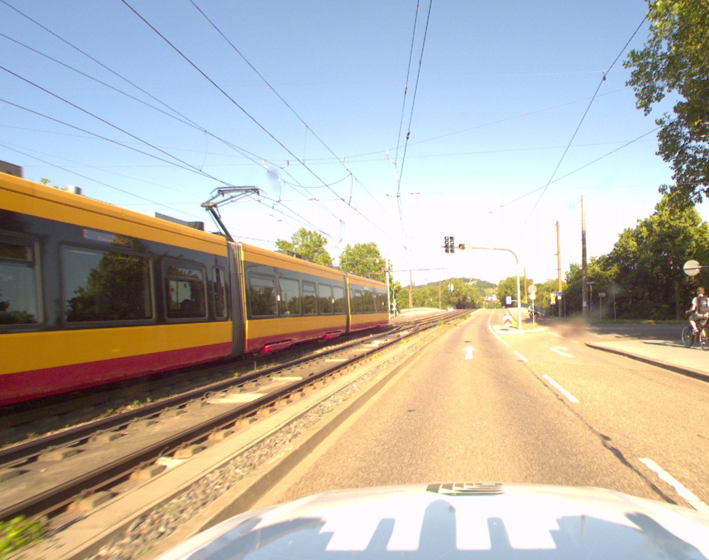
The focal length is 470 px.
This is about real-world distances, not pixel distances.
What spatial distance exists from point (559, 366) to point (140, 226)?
9.50m

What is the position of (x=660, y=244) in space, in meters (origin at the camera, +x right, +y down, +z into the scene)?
(27.10, -3.24, 36.67)

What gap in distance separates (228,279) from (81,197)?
15.0ft

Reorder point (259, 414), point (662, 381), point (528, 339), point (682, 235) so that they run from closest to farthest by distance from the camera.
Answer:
point (259, 414)
point (662, 381)
point (528, 339)
point (682, 235)

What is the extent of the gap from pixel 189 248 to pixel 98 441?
534 centimetres

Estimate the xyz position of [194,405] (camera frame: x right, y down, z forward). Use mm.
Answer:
(-2529, 2089, 8465)

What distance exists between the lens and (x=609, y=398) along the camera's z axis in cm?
682

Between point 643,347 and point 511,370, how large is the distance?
20.0 ft

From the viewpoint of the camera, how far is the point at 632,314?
1627 inches

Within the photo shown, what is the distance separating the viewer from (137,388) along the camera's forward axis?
401 inches

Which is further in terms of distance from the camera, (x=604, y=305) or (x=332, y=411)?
(x=604, y=305)

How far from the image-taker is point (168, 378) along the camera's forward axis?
36.1 ft

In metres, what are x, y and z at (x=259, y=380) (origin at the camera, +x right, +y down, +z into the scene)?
(-1.97, 2.23, 11.02)

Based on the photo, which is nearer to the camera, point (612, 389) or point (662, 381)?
point (612, 389)

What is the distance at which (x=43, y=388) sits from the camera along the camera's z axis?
7604 mm

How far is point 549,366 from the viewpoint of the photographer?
35.8ft

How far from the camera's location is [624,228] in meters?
44.7

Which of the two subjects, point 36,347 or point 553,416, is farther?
point 36,347

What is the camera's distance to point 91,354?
846 centimetres

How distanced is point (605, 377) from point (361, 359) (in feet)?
23.5

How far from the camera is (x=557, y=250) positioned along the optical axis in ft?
172

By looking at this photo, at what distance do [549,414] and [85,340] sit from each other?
7.18m

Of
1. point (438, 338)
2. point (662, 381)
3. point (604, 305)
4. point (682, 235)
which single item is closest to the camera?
point (662, 381)
